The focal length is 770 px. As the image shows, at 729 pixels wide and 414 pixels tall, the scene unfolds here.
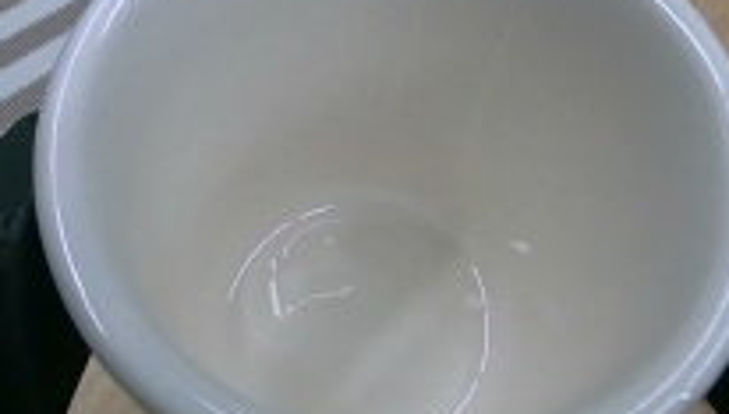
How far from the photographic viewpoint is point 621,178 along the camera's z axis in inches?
3.87

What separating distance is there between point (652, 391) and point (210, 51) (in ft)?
0.212

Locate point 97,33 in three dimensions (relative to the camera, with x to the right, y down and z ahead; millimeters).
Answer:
(-29, -19, 82)

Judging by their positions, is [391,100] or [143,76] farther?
[391,100]

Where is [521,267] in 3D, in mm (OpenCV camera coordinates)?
(24, 9, 118)

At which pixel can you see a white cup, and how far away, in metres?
(398, 175), 0.129 metres

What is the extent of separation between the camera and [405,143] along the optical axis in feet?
0.406

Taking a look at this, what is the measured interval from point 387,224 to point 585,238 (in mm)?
38

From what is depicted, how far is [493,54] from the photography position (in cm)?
10.6

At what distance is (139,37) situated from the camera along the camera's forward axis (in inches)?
3.43

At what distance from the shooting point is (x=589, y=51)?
9.8cm

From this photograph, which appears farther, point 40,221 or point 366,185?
point 366,185

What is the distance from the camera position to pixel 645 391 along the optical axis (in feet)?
0.232

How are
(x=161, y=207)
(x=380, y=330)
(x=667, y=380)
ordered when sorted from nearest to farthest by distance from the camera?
(x=667, y=380) → (x=161, y=207) → (x=380, y=330)

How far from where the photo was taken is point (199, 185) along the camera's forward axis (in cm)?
10.7

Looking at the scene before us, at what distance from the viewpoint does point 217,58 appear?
9.9 cm

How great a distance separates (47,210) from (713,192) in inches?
2.71

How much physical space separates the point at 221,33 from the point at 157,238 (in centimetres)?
2.8
